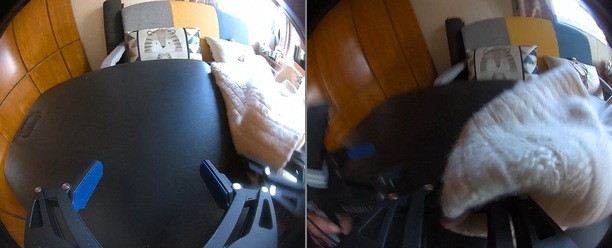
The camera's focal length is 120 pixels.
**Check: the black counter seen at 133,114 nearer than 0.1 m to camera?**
No

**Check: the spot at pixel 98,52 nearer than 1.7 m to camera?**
Yes

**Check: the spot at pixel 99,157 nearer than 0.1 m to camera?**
No

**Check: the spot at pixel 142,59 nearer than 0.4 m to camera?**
No

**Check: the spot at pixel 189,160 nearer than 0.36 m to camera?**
Yes

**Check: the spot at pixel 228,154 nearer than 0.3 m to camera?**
Yes

